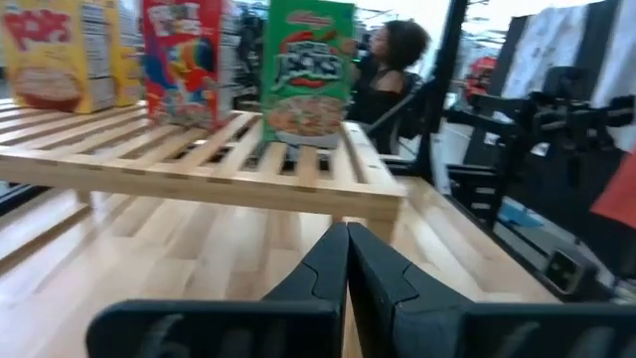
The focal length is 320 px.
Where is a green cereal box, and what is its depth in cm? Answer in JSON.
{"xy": [310, 43], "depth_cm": 26.2}
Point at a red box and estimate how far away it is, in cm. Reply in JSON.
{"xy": [182, 21], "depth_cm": 28.5}
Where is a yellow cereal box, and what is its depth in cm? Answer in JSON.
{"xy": [56, 34], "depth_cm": 29.4}
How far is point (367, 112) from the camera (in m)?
2.077
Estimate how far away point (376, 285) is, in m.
0.069
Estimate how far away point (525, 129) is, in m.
0.776
